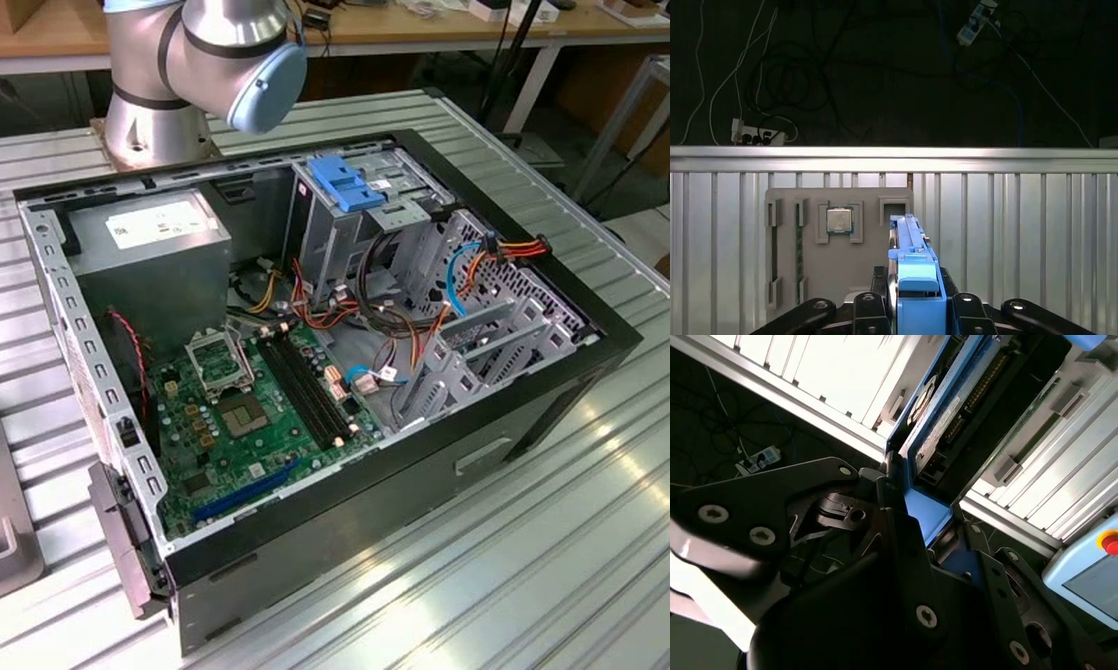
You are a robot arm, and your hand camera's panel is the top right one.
Please tell me the depth of the grey fixture plate @ column 810, row 279 as seen from the camera. Round it.

Judging by eye, the grey fixture plate @ column 810, row 279 is 0.4 m from the camera.

Estimate the extra distance from the camera to point column 926, row 31 compared with the processor chip @ column 839, row 220. Round it.

Taking the processor chip @ column 839, row 220 as the reference, point column 926, row 31 is farther away by 0.8 m.

Report the depth value at point column 981, row 59. Round it.

Seen from the camera, point column 981, row 59 lies at a depth of 1.2 m.

Is the separation between point column 974, row 28 and the camera under 2 m?

yes

Checking: how far is point column 924, row 130 from point column 974, row 28? Round it.

The direct distance between point column 924, row 130 and point column 974, row 28 works out to 0.5 m.

What's the camera depth reading for point column 1029, row 64? Round it.

The camera sees point column 1029, row 64 at a depth of 1.3 m.

